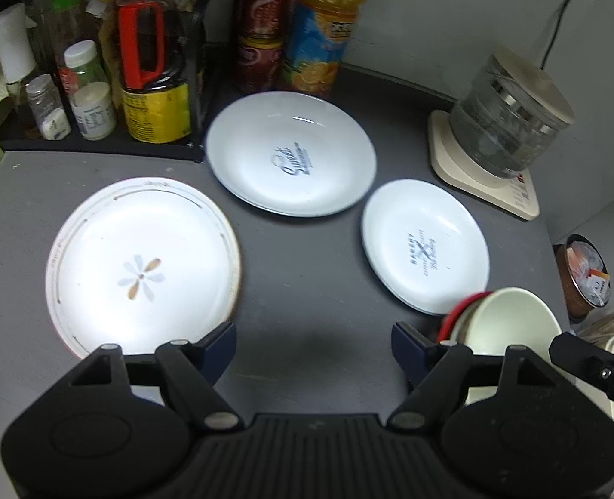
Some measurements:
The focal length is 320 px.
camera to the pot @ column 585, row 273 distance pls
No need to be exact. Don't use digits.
sixty-one centimetres
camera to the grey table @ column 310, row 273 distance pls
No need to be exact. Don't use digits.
thirty-three centimetres
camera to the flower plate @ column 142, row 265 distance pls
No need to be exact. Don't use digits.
twenty-nine centimetres
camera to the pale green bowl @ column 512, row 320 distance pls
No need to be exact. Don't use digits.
twenty-seven centimetres
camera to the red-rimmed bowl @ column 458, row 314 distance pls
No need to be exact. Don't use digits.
twenty-five centimetres
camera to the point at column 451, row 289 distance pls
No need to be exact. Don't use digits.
thirty-five centimetres
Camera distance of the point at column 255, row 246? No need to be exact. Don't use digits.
thirty-three centimetres
